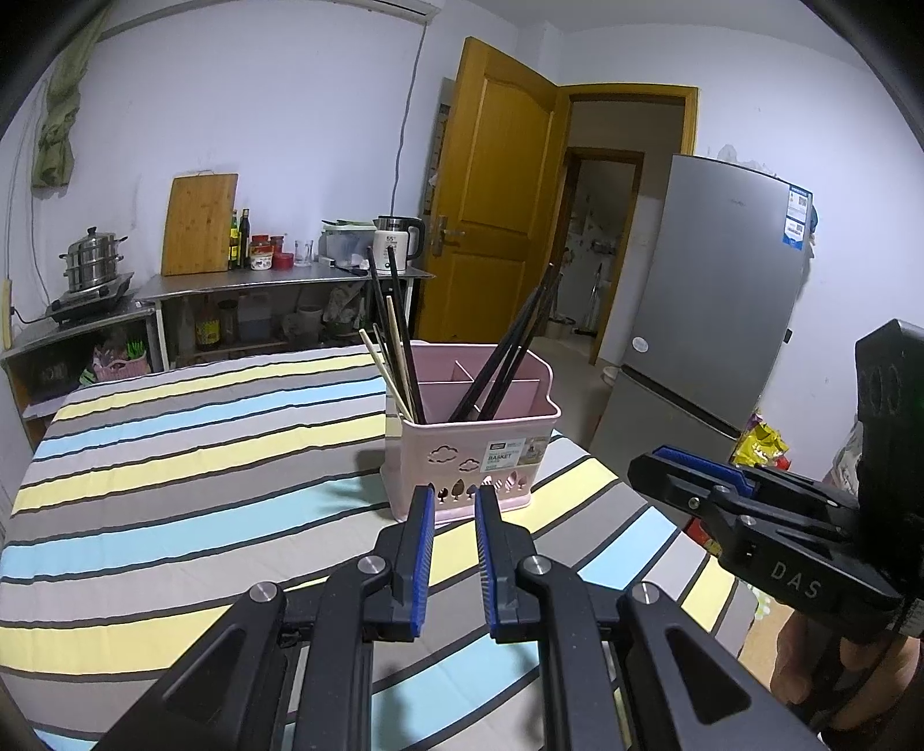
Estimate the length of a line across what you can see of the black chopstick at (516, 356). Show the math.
Physical span: about 12.4 cm
Edges: (487, 420), (551, 283)
Span in pixels = sqrt((551 - 487)^2 + (420 - 283)^2) = 151 px
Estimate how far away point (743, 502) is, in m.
0.10
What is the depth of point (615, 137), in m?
2.21
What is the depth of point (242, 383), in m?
0.47
